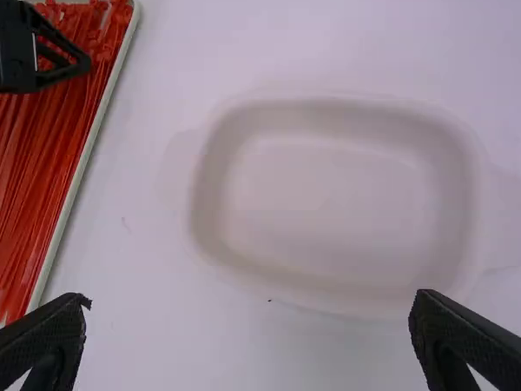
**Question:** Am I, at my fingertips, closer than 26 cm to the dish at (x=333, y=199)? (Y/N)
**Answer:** Y

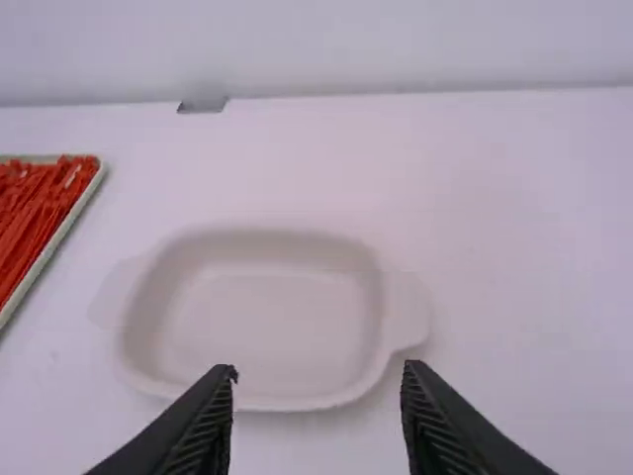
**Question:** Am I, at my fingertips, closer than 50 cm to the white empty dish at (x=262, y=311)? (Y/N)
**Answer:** Y

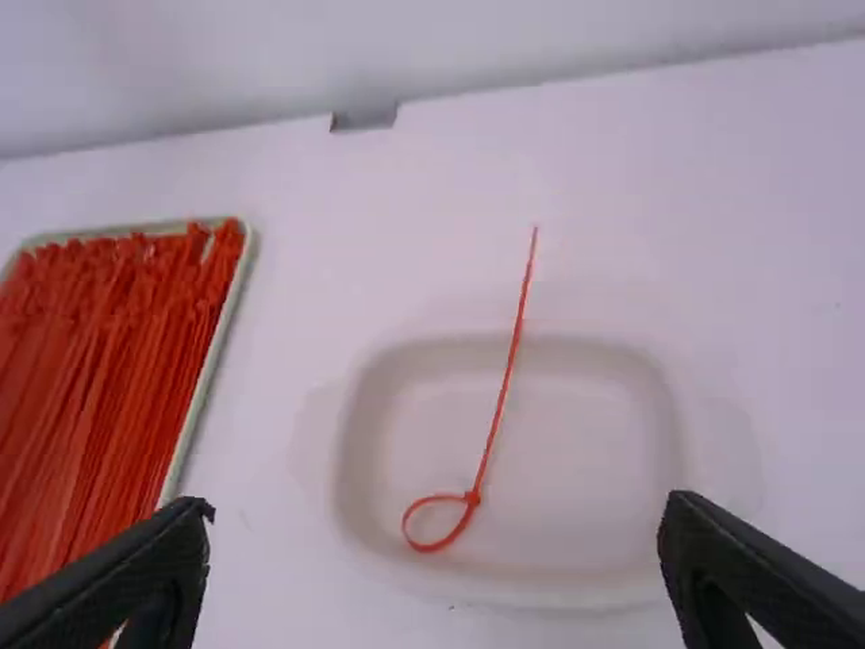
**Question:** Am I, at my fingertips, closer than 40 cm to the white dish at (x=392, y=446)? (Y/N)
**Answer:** Y

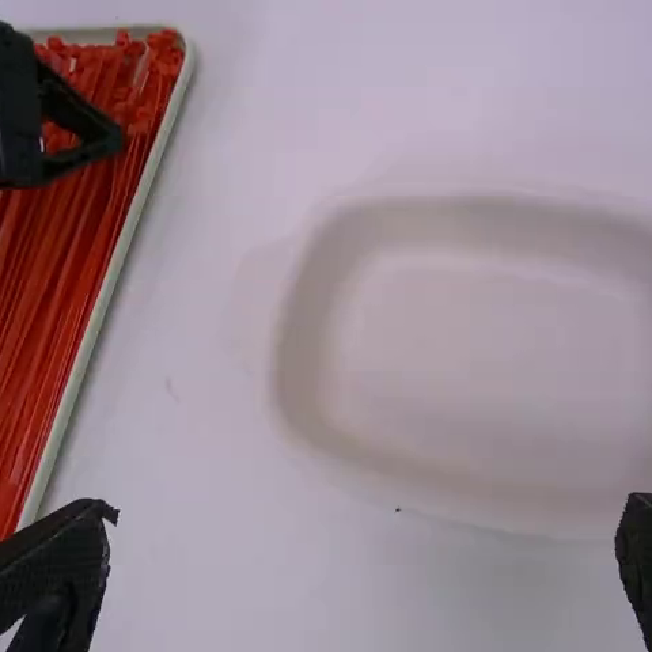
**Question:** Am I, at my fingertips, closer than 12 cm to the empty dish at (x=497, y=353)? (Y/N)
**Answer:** N

